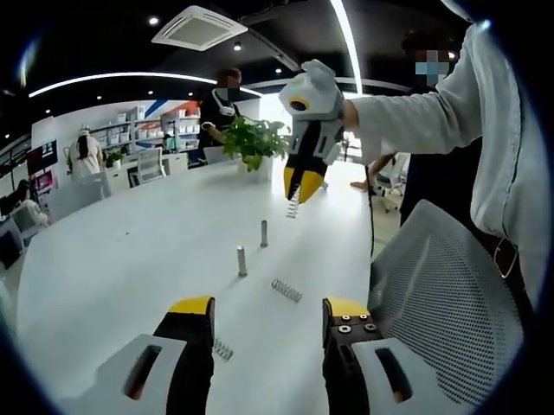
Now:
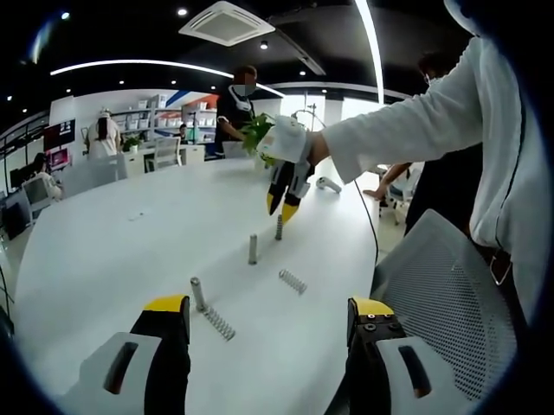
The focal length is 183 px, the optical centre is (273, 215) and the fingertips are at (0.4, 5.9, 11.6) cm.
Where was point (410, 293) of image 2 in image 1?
[411, 288]
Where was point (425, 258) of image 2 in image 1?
[423, 251]
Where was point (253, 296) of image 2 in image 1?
[246, 312]
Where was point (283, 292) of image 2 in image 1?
[277, 304]
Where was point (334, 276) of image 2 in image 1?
[330, 278]
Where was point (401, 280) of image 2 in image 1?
[399, 274]
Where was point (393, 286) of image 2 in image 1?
[392, 282]
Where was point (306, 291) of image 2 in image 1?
[301, 300]
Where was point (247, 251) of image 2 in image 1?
[236, 263]
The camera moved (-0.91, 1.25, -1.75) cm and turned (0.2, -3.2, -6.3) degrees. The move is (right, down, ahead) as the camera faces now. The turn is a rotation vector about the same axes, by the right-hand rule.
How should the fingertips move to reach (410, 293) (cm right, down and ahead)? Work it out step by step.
Same point in image 1: (411, 288)
Lens distortion: too large to triangulate
Estimated depth ≈ 20.2 cm
Right of the camera ≈ 20.8 cm
Down from the camera ≈ 11.8 cm
Offset = (right, down, depth) - fingertips = (20.8, 11.8, 20.2) - (0.4, 5.9, 11.6) = (20.4, 5.9, 8.6) cm
Is that point where the fingertips would close? no
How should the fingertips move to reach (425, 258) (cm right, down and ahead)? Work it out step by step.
Same point in image 1: (423, 251)
Lens distortion: too large to triangulate
Estimated depth ≈ 21.4 cm
Right of the camera ≈ 24.5 cm
Down from the camera ≈ 7.0 cm
Offset = (right, down, depth) - fingertips = (24.5, 7.0, 21.4) - (0.4, 5.9, 11.6) = (24.1, 1.1, 9.8) cm
Is that point where the fingertips would close? no
